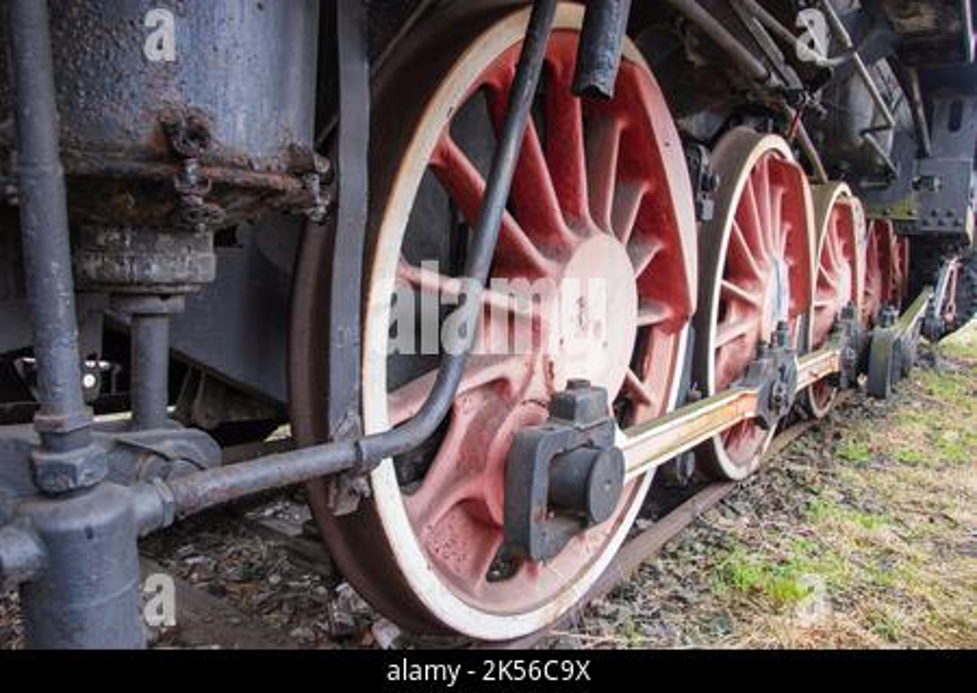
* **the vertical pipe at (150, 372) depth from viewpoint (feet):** 8.6
